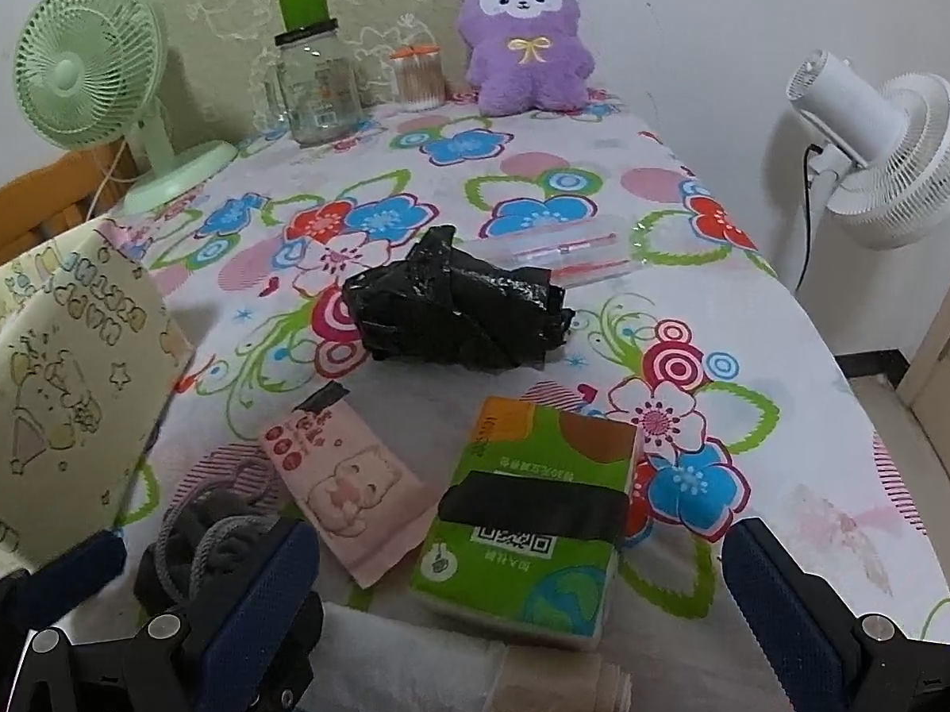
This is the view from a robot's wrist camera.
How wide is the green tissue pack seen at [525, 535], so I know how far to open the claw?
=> 54 mm
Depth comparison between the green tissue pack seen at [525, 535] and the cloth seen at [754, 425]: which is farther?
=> the cloth
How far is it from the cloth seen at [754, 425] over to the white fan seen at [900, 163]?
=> 532 mm
